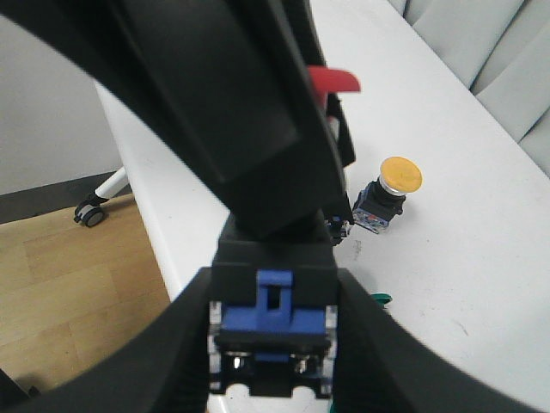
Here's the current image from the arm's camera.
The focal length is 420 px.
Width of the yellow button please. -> 38 mm
